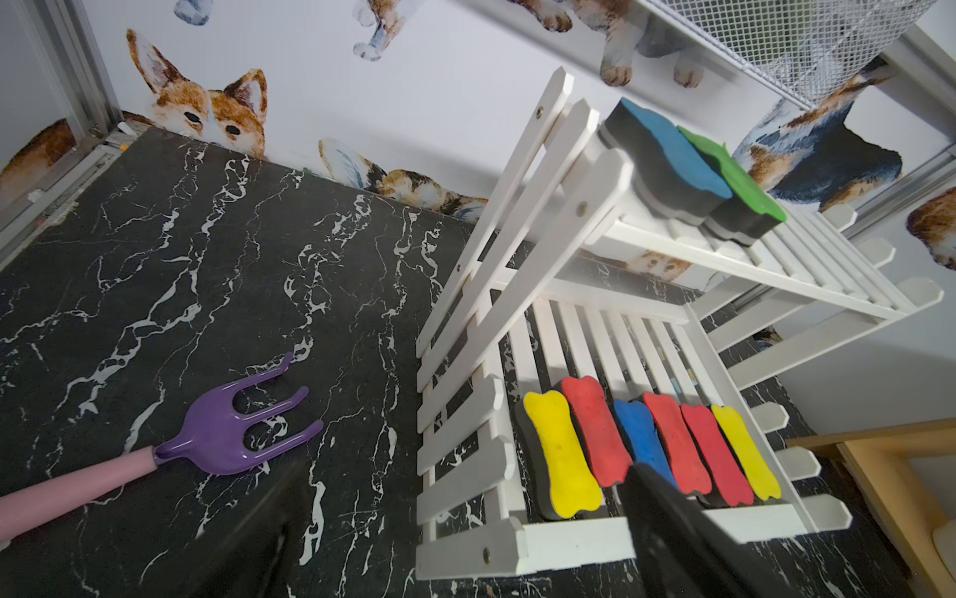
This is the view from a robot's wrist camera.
Find the left/right offset of the rake seen at 233,435 relative to the tips of the gripper.
19.1 cm to the left

How much does the wrist need to advance for the fingertips to be even with the rake seen at 233,435?
13.1 cm

